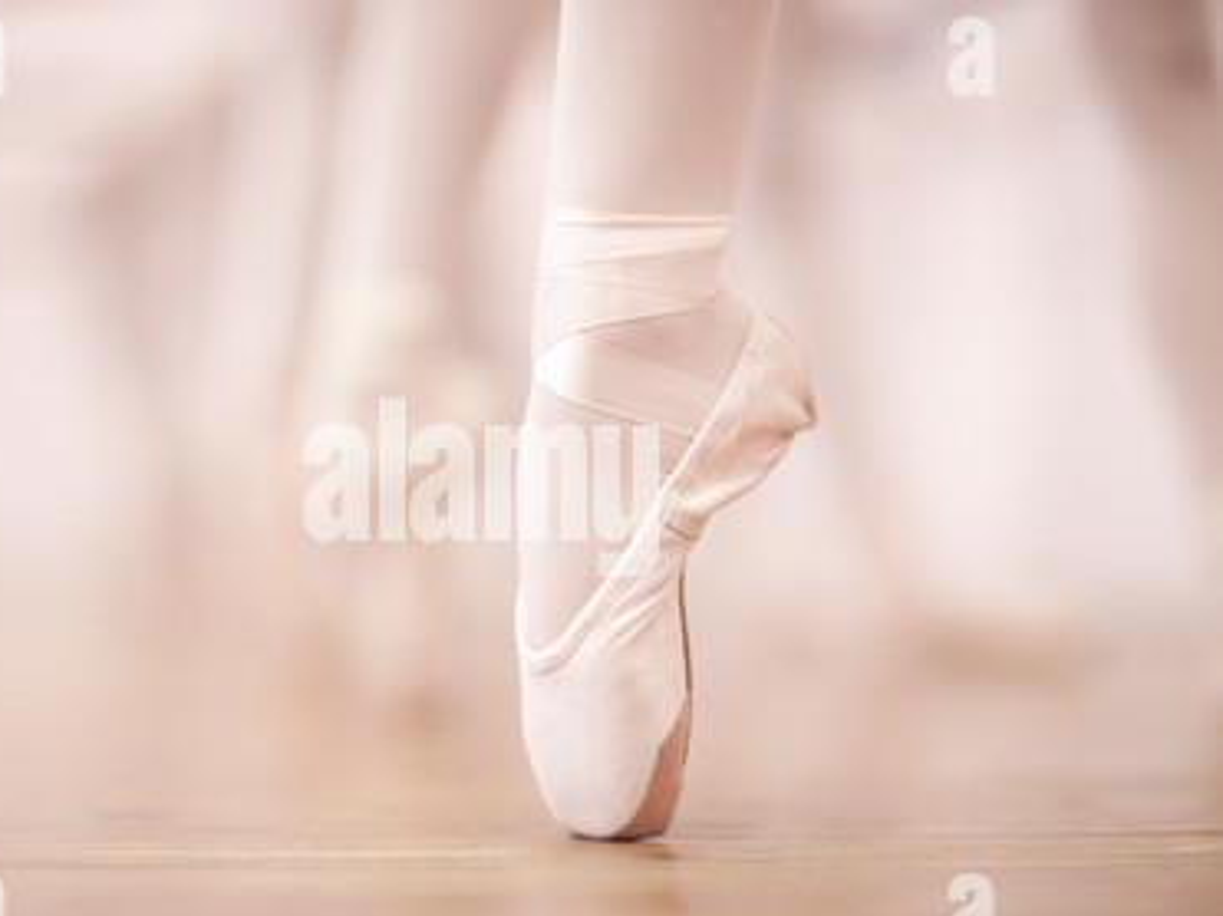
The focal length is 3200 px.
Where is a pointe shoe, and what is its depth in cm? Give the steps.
Location: (644, 621)
Endpoints: (565, 825), (776, 324)
Apparent size = √((776 − 565)² + (825 − 324)²) = 544 px
Physical size ≈ 22.0 cm
Depth = focal length × physical size ÷ apparent size = 3200 × 22.0 ÷ 544 = 129.4 cm
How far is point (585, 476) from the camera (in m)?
1.268
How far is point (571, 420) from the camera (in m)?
1.277
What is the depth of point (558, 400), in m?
1.283
